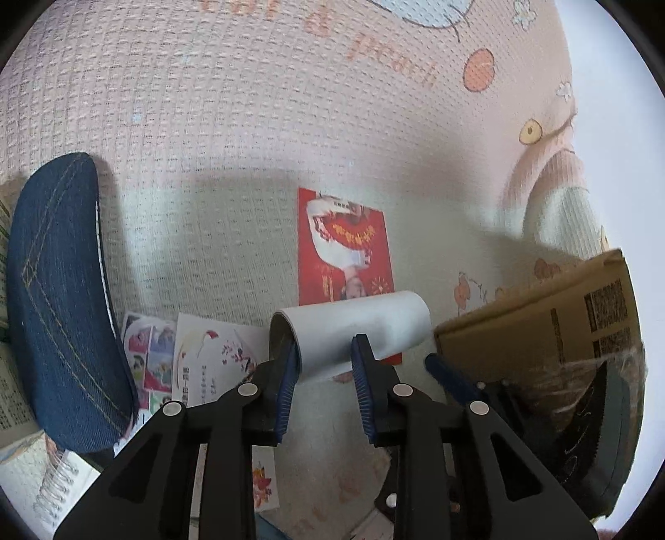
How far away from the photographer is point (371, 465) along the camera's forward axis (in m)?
0.150

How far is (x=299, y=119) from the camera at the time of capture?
0.158 meters

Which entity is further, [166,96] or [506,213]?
[506,213]

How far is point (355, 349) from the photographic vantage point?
11.2cm

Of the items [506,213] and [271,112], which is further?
[506,213]

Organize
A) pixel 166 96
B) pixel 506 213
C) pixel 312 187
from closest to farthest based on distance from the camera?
pixel 166 96 → pixel 312 187 → pixel 506 213

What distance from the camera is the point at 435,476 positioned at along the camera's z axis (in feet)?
0.145

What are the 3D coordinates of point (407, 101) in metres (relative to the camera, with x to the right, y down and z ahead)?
(0.066, -0.150, 0.175)

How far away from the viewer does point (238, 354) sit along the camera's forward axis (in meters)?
0.130

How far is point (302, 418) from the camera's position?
0.140m

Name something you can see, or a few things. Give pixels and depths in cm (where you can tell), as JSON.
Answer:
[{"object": "denim pencil case", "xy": [62, 299]}, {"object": "red booklet", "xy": [344, 245], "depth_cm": 19.9}, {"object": "spiral notebook", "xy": [54, 490]}, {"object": "white cylindrical cup", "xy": [353, 328], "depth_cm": 13.3}, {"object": "cardboard box", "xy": [540, 324], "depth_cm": 14.1}]

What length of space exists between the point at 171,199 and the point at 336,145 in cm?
13.2

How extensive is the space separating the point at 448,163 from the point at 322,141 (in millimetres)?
162

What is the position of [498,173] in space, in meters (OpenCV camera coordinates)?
(0.265, -0.164, 0.318)

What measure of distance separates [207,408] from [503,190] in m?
0.484

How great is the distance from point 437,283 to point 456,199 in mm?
134

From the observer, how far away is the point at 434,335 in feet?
0.748

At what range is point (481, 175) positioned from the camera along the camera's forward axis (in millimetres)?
302
